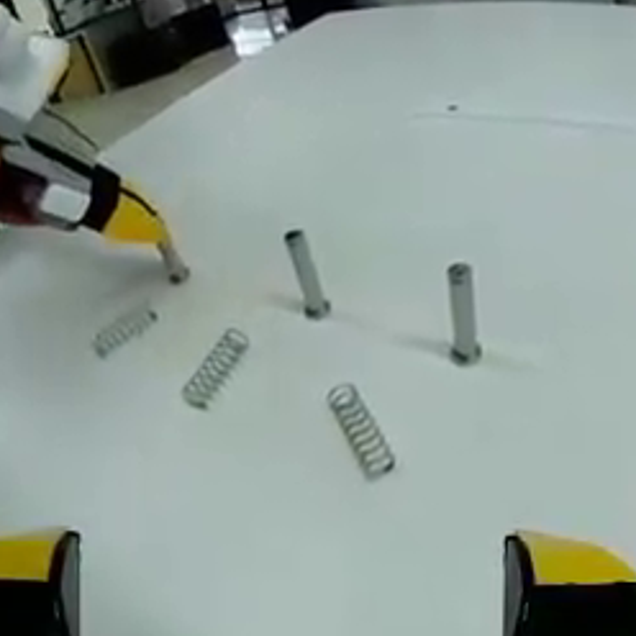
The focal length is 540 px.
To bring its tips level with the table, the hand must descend 4 inches.
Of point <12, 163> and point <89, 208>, point <12, 163> is higher.
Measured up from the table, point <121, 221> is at 3 inches.
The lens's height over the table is 9 inches.
